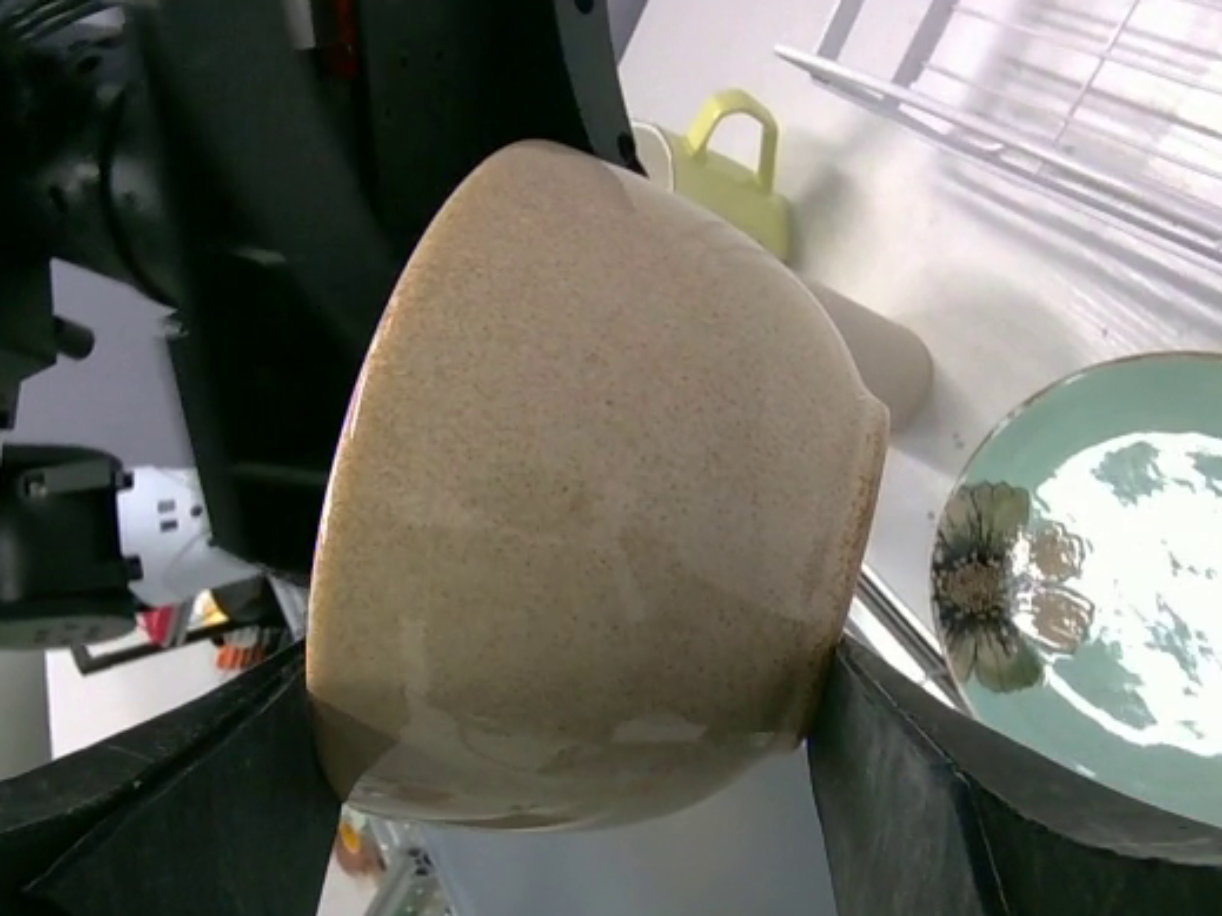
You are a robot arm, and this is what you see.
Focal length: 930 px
<question>Using a heat-style depth colormap where near is light and far is dark, would the pale yellow-green mug seen at [740, 191] or the tan cup seen at [603, 486] be the lighter patch? Answer the tan cup seen at [603, 486] or the pale yellow-green mug seen at [740, 191].</question>
<answer>the tan cup</answer>
<question>If the only one of the pale yellow-green mug seen at [740, 191] and the tan cup seen at [603, 486] left unmoved is the one nearest the lens, is the tan cup seen at [603, 486] left unmoved?</question>
<answer>yes</answer>
